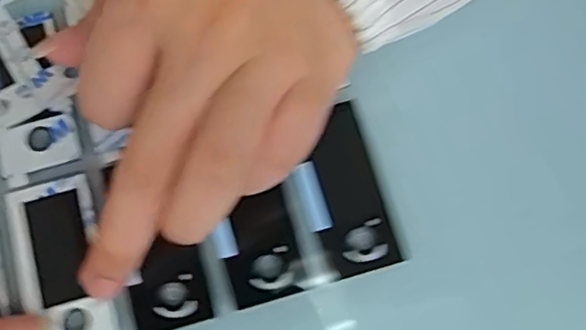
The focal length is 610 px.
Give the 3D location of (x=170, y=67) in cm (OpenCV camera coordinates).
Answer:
(-3.3, -2.6, 16.3)

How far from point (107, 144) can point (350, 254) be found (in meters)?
0.09

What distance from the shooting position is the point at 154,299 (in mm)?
201

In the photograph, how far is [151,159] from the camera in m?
0.16

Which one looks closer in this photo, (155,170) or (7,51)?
(155,170)

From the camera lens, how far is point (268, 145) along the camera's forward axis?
165 millimetres

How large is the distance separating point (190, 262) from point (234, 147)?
6.1 cm

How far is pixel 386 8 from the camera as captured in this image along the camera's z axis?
179 mm

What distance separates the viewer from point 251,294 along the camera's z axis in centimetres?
20.2

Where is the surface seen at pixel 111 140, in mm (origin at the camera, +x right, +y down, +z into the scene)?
(-64, -9, 213)

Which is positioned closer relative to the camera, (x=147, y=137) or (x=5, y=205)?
(x=147, y=137)

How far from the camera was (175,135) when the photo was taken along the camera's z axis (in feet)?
0.54

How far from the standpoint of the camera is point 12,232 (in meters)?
0.20

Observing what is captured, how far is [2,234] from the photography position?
0.671ft

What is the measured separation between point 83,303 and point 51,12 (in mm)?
108

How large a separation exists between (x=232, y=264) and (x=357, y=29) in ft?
0.28

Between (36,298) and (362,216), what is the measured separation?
112 mm

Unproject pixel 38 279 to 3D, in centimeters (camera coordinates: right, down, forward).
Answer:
(-8.4, 3.8, 20.1)

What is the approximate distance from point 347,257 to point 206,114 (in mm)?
75

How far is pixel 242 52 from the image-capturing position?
0.16 metres
